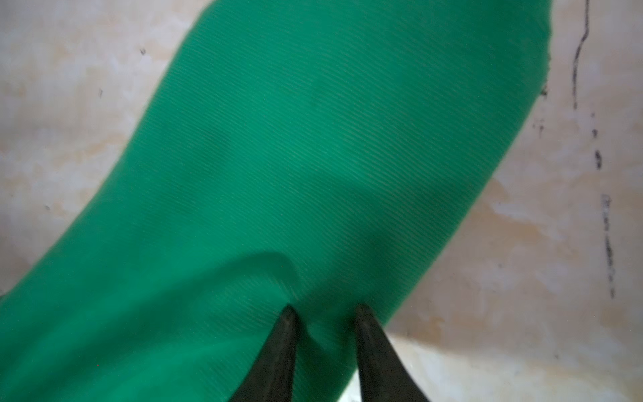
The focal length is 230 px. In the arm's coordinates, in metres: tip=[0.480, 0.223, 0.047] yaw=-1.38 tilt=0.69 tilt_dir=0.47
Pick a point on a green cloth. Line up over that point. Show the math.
Green cloth: pixel (333, 119)
Going straight down, the gripper lands at: (323, 324)
Offset right in the picture ≈ 0.009 m
Offset up in the picture ≈ 0.082 m
Picture right, in the arm's axes = (cos(yaw), sin(yaw)) = (cos(-1.38), sin(-1.38)) = (0.190, -0.982)
Picture up, in the arm's axes = (-sin(yaw), cos(yaw)) = (0.982, 0.190)
Move = offset right * picture right + offset up * picture up = 0.009 * (0.190, -0.982) + 0.082 * (0.982, 0.190) = (0.082, 0.007) m
New position = tip + move = (0.480, 0.223) + (0.082, 0.007) = (0.562, 0.230) m
Distance to move = sqrt(0.082^2 + 0.007^2) = 0.082 m
Lined up to begin with (within 0.02 m)? 0.082 >= 0.02, so no
